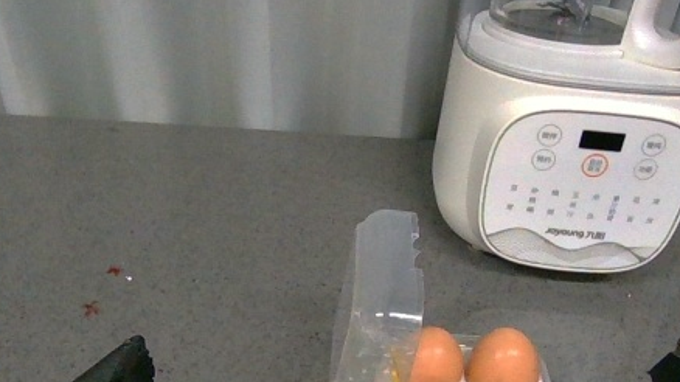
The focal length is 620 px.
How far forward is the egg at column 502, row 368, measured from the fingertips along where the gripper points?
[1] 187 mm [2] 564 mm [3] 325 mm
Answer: [1] 187 mm
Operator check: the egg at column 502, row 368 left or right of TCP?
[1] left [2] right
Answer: [2] right
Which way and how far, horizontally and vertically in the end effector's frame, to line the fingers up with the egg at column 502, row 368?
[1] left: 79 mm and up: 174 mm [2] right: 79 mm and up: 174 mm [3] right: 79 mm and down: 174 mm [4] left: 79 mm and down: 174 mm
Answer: [3] right: 79 mm and down: 174 mm
